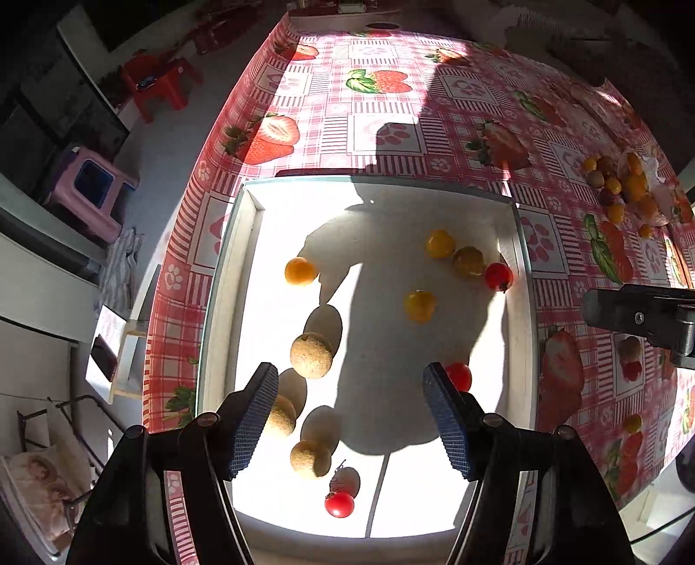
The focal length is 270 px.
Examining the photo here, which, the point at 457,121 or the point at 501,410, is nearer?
the point at 501,410

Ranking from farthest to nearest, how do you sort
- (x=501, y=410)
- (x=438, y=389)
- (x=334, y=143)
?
(x=334, y=143), (x=501, y=410), (x=438, y=389)

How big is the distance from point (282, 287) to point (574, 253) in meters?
0.263

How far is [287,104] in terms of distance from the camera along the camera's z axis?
0.253 meters

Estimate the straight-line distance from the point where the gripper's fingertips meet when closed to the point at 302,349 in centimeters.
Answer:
3.5

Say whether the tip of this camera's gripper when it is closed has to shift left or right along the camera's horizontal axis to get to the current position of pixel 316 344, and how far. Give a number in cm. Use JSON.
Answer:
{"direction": "left", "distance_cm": 1.9}

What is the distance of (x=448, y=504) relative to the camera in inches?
5.40

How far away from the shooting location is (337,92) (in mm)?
259

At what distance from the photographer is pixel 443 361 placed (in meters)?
0.167

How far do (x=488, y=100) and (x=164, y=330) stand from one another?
1.410 feet

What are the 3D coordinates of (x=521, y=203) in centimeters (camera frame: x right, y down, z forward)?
(15.8, -8.6, 20.1)

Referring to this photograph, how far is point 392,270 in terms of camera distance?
186mm

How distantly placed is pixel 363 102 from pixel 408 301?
243 millimetres

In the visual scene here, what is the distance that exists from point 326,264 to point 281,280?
3.5 cm

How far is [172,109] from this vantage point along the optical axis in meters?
1.188

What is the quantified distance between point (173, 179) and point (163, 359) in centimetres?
122.8

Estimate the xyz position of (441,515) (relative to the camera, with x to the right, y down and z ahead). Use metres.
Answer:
(0.064, 0.154, 0.135)

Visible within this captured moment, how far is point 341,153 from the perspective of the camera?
225 mm

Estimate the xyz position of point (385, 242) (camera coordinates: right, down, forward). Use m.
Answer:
(0.026, -0.040, 0.193)

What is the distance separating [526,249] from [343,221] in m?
0.138

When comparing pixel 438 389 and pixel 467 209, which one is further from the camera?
pixel 467 209

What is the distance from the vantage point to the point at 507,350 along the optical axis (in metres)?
0.167

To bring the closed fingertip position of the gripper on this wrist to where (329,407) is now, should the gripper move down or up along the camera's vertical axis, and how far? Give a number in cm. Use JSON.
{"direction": "down", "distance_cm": 3.6}

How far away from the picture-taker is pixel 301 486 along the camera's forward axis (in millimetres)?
146

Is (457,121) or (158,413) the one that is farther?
(457,121)

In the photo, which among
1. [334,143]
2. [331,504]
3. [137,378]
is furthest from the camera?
[137,378]

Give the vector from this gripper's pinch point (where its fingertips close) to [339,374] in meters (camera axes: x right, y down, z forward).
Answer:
(-0.007, 0.015, 0.037)
